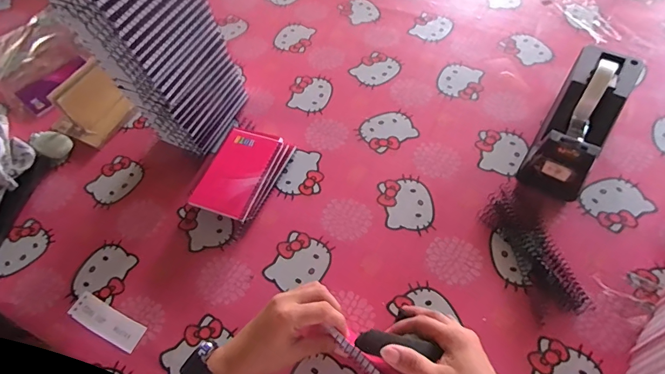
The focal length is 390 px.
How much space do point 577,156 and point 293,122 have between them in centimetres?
39.8

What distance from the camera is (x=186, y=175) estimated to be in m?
0.591

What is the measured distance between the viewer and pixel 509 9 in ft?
2.450

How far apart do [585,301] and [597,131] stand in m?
0.212

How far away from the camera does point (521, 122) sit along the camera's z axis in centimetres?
60.1

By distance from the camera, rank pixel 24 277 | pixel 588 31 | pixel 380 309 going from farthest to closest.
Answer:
pixel 588 31
pixel 24 277
pixel 380 309

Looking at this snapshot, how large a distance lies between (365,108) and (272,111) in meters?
0.152

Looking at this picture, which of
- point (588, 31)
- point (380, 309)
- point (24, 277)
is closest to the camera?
point (380, 309)

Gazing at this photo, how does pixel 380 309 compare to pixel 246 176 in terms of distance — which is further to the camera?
pixel 246 176

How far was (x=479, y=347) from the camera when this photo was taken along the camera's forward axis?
361 millimetres

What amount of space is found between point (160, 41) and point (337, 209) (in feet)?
0.992

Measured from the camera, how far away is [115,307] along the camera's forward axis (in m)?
0.494

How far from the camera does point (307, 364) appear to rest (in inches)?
17.39

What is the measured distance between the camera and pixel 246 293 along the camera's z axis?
493 mm

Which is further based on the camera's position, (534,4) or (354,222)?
(534,4)

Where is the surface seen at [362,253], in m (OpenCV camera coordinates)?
(0.039, 0.086, 0.510)

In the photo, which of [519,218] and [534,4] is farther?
[534,4]

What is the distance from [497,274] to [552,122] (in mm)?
210

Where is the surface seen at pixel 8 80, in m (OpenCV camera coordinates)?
(-0.611, -0.200, 0.743)

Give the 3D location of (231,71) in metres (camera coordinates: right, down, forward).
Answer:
(-0.155, -0.177, 0.607)

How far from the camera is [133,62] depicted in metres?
0.436

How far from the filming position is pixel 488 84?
0.648m

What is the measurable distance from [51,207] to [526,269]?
0.660 meters
